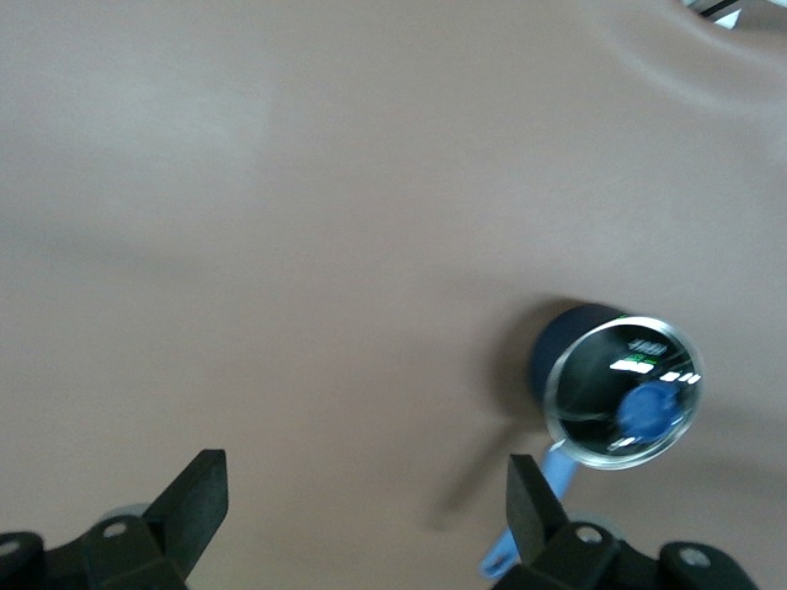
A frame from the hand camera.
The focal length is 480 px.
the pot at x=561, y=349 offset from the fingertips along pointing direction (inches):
13.4
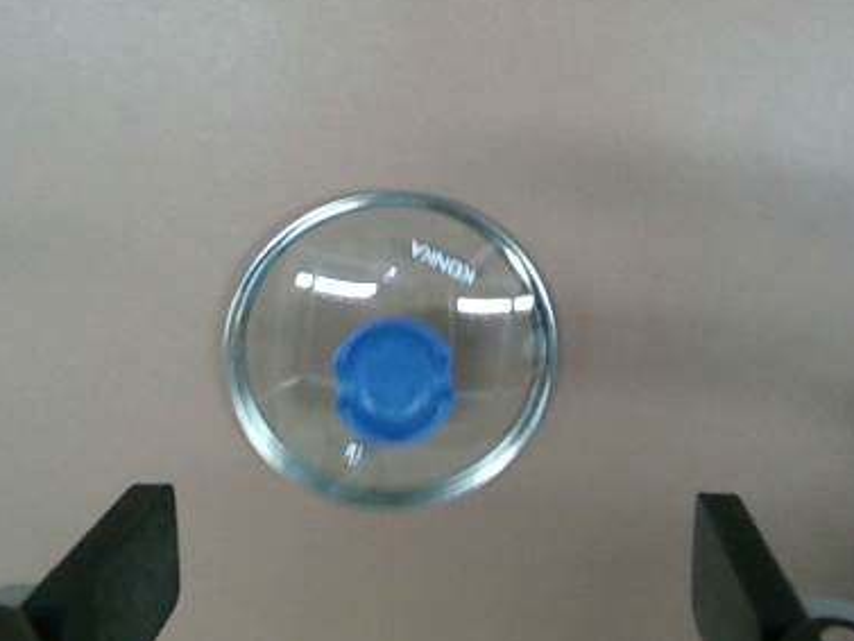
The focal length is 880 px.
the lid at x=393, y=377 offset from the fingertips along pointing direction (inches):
9.8
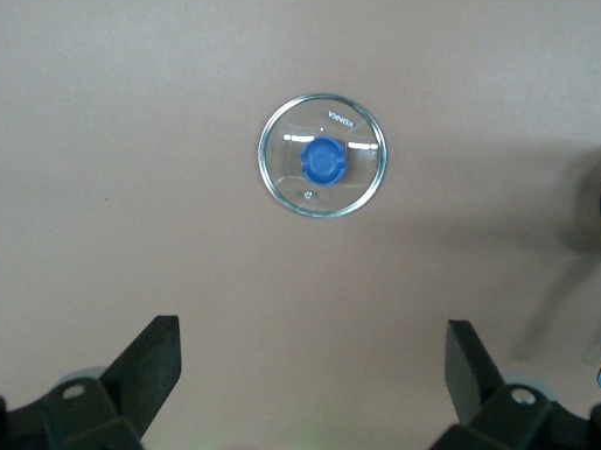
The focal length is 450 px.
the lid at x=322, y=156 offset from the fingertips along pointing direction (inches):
16.1
